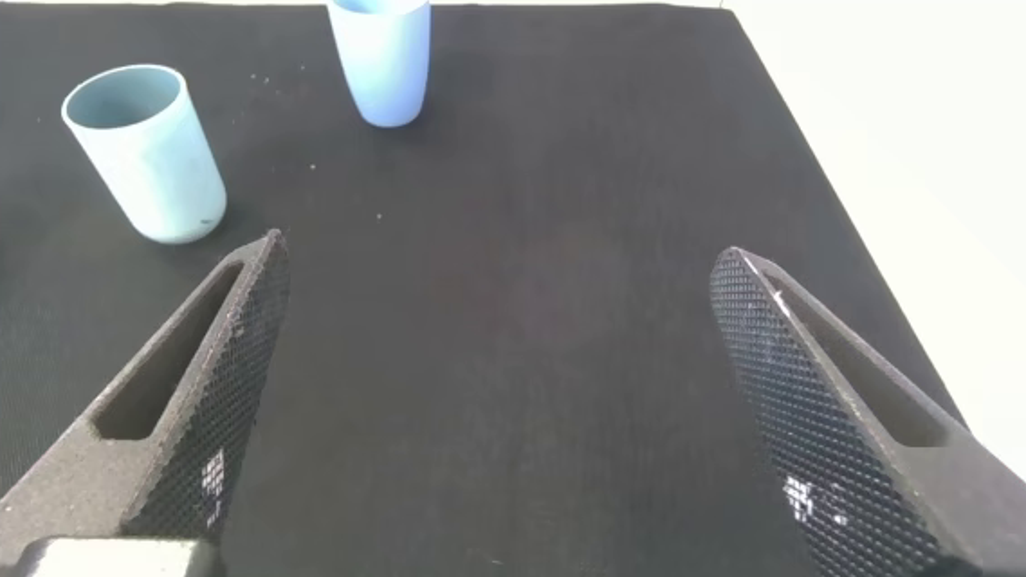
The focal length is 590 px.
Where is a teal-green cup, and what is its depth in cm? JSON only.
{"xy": [148, 152], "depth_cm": 37.4}
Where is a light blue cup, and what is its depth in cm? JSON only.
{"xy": [381, 49], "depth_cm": 45.7}
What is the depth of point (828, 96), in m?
0.54
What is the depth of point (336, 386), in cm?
39.0
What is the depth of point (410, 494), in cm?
34.8
